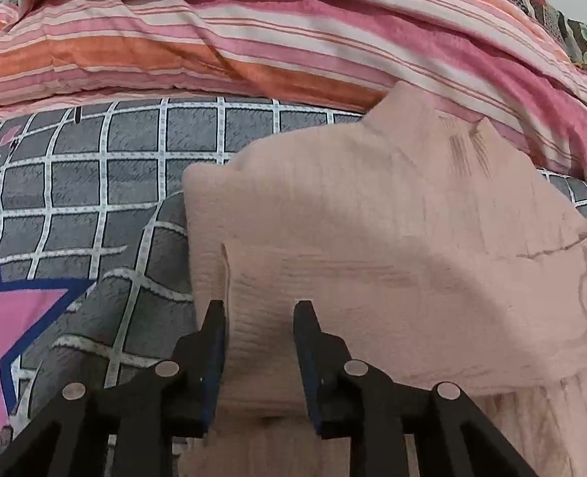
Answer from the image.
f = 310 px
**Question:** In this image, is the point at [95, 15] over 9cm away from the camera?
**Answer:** Yes

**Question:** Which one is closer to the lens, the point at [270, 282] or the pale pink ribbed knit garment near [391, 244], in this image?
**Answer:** The point at [270, 282]

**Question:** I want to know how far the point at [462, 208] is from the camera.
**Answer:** Around 20.3cm

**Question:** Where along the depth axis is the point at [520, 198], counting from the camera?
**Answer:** Around 21.5cm

